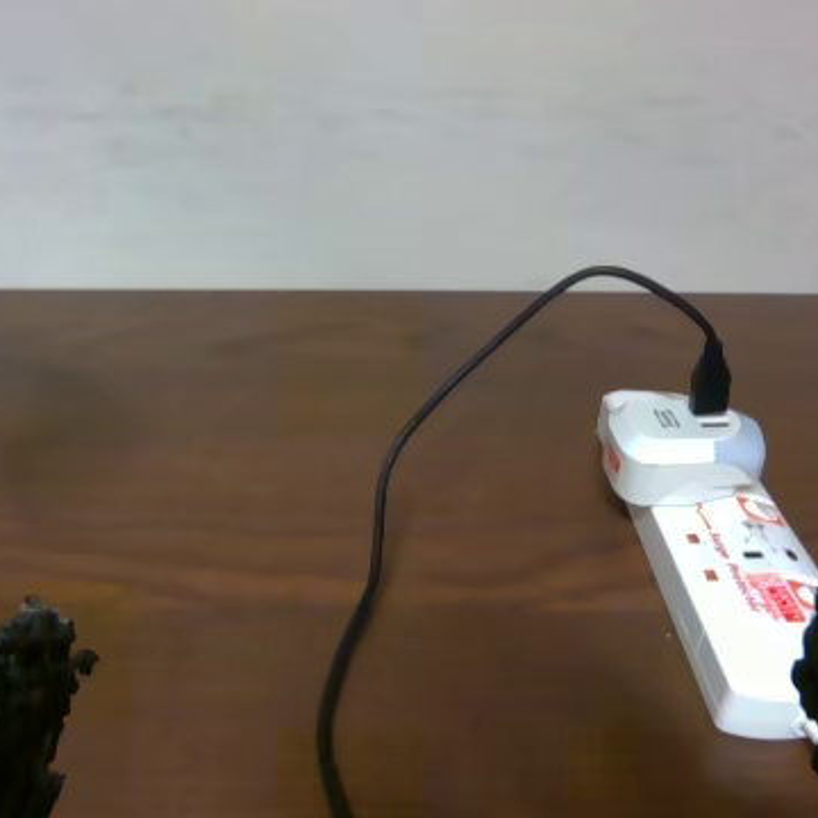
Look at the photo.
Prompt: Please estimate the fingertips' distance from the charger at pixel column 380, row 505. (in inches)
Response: Around 10.9 inches.

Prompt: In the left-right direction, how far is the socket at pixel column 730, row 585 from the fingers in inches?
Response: 5.0 inches right.

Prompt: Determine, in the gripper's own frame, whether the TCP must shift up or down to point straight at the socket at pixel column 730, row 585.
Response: Down.

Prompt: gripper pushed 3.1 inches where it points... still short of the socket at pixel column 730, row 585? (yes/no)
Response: Yes.

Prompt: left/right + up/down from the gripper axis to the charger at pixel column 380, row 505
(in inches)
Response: 0.8 inches left, 5.1 inches down.

